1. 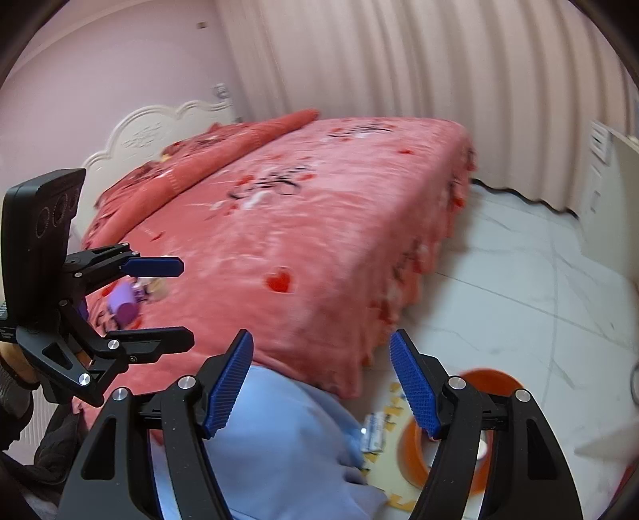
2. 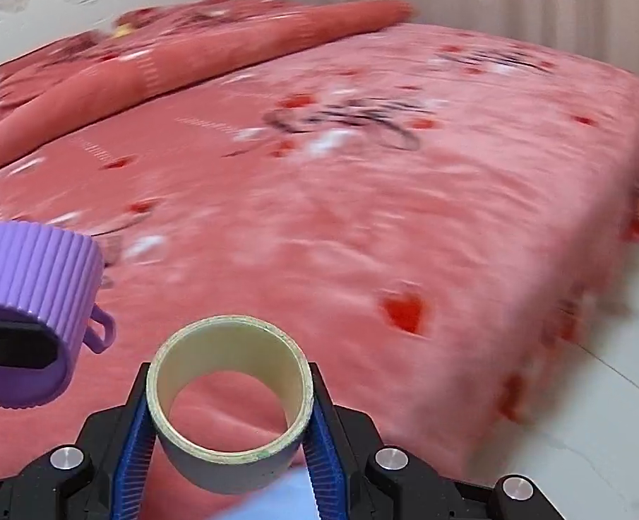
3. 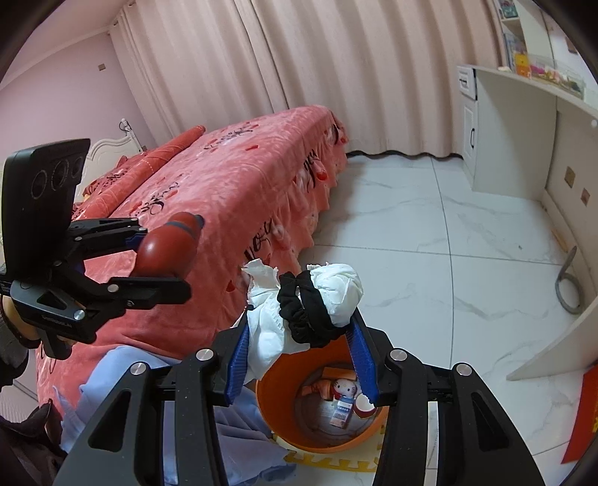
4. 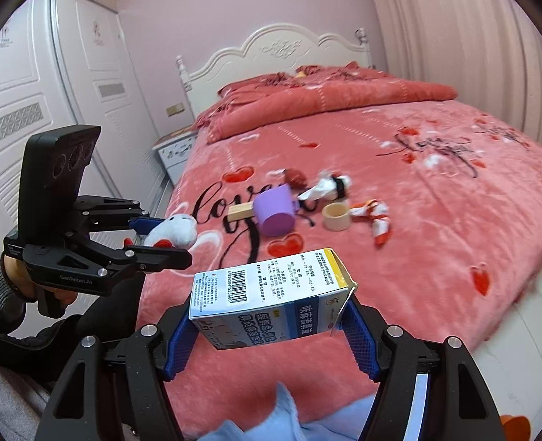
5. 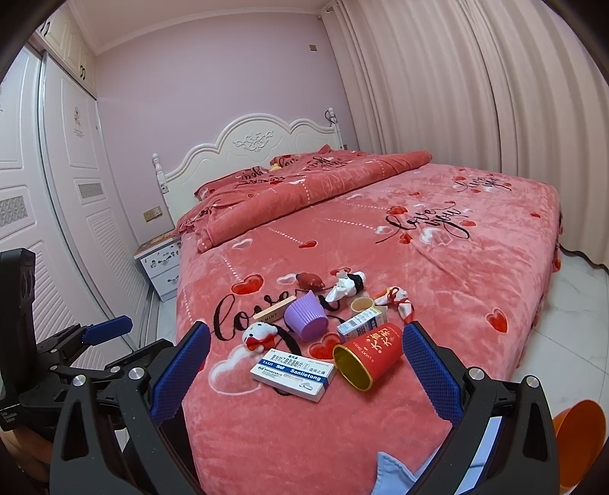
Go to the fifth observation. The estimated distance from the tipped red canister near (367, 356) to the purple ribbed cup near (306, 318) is 0.132 m.
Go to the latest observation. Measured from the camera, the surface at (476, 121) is 1.156 m away.
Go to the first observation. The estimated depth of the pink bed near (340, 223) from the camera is 0.454 m.
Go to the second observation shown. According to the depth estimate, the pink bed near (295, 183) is 0.527 m from the camera.
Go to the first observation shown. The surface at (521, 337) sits 0.636 m from the camera.
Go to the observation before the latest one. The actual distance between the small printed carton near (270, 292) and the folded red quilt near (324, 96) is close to 1.039 m.
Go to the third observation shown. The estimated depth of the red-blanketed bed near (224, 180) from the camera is 0.596 m.
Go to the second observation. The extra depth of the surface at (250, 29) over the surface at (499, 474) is 0.461 m.
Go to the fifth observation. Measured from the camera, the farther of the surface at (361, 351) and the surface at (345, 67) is the surface at (345, 67).
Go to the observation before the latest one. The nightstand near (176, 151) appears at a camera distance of 1.689 m.
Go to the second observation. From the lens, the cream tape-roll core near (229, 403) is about 0.290 m away.
